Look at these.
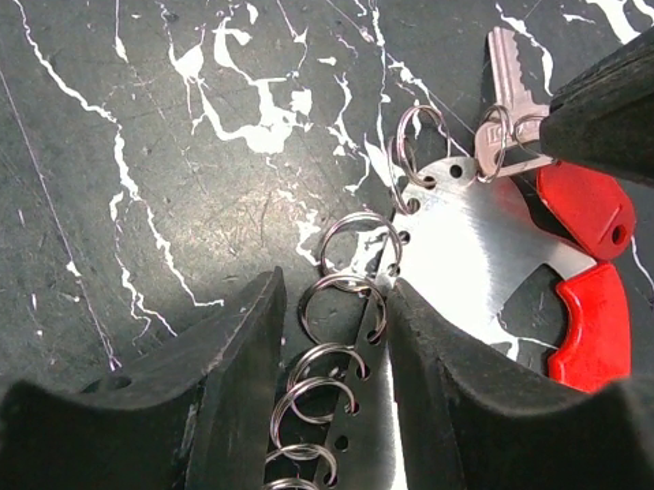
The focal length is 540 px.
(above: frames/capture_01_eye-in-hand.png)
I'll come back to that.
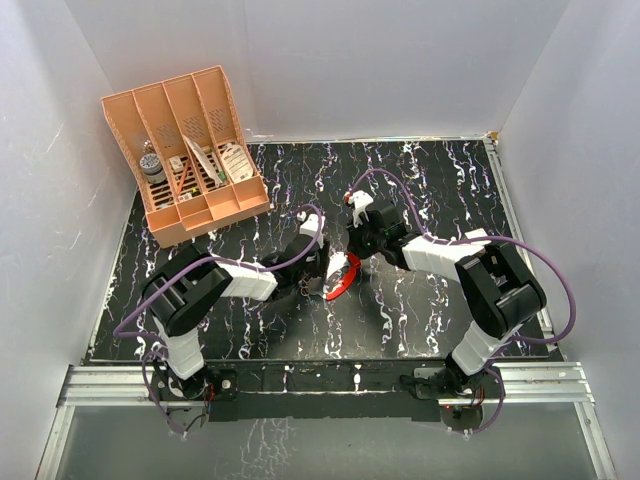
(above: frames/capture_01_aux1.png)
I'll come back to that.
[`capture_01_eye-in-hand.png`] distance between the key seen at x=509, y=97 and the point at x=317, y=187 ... 7 cm.
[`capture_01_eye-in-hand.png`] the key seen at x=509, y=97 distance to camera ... 17 cm.
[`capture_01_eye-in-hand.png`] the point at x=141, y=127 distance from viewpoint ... 15 cm.
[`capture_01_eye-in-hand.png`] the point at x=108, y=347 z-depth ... 14 cm.
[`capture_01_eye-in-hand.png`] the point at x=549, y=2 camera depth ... 17 cm.
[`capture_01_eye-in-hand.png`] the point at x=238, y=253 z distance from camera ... 15 cm.
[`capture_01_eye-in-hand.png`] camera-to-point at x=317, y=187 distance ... 16 cm.
